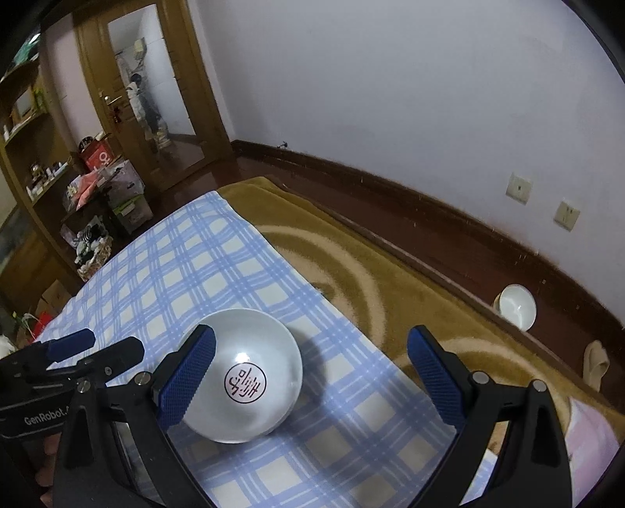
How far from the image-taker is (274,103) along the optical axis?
4.035ft

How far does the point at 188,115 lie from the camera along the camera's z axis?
4.925 ft

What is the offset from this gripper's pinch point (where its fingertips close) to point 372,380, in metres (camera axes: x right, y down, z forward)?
(0.052, 0.070, 0.060)

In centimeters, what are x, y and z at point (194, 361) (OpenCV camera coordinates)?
(-4.8, 4.2, 8.5)

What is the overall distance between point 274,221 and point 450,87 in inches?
28.54

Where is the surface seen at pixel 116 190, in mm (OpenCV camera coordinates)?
(-1188, -417, 1061)

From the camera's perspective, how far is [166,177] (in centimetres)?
165.2

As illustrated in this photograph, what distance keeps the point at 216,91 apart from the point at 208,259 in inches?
76.63

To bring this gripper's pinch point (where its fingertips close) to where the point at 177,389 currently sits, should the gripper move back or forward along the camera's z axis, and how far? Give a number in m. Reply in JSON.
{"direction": "back", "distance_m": 0.062}

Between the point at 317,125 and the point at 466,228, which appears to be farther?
the point at 317,125

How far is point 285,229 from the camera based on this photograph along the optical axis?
1.117ft

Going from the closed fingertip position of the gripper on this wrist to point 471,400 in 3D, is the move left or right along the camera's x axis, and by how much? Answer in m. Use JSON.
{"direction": "right", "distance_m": 0.050}

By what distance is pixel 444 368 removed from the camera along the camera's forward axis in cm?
7.2

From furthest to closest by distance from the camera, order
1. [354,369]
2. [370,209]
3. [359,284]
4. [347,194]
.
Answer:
[347,194] → [370,209] → [359,284] → [354,369]

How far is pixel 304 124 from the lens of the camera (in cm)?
118.2

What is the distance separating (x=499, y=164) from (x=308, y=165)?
3.472 feet

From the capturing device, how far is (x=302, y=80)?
0.955 m

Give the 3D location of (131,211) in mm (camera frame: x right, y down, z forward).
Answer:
(-1183, -310, 1239)

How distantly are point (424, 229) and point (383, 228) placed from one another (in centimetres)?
17.3

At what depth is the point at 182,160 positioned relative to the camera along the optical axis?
172.4cm

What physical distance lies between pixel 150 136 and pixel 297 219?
74.47 inches

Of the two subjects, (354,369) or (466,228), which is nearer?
(354,369)

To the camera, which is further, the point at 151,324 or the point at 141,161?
the point at 141,161

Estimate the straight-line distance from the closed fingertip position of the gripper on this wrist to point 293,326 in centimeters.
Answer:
11.6

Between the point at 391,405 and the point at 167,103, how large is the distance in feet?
7.097

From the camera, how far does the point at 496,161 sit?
573 millimetres

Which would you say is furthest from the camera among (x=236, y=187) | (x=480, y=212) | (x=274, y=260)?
(x=480, y=212)
